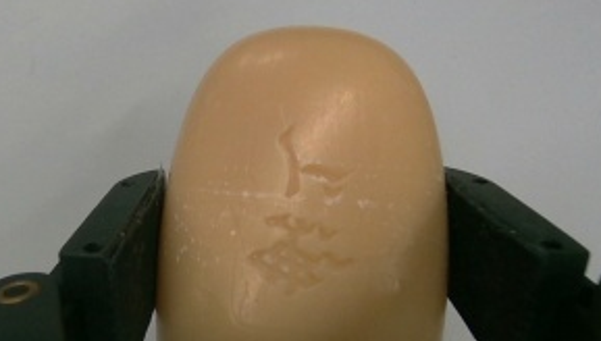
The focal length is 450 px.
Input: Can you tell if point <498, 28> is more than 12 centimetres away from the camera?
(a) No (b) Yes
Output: (b) Yes
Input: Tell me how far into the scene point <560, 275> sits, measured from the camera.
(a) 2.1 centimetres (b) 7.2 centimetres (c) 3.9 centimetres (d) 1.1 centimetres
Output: (b) 7.2 centimetres
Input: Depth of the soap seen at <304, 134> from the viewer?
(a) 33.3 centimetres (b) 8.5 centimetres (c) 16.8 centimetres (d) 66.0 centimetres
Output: (b) 8.5 centimetres
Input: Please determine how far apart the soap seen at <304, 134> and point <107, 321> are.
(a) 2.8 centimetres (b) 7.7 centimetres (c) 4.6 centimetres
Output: (c) 4.6 centimetres
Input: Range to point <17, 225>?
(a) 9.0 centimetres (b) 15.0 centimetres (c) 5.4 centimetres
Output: (b) 15.0 centimetres
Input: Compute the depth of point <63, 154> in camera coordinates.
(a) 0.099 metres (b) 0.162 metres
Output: (b) 0.162 metres
